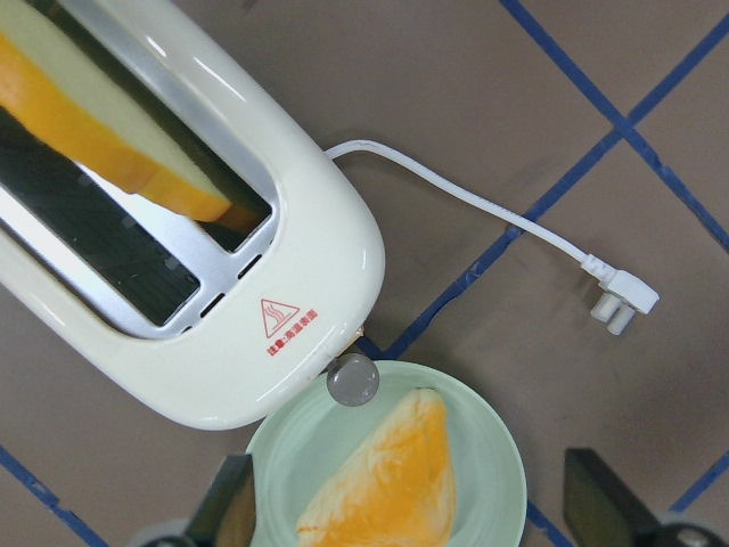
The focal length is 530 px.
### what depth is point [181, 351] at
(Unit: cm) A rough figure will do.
around 21 centimetres

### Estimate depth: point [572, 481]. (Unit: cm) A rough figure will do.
around 14 centimetres

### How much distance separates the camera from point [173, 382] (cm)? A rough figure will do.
around 21 centimetres

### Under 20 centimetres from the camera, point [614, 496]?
yes

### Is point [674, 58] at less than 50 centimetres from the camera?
yes

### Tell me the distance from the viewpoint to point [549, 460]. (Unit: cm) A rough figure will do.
around 38 centimetres

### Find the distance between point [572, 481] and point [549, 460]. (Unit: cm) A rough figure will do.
around 27 centimetres

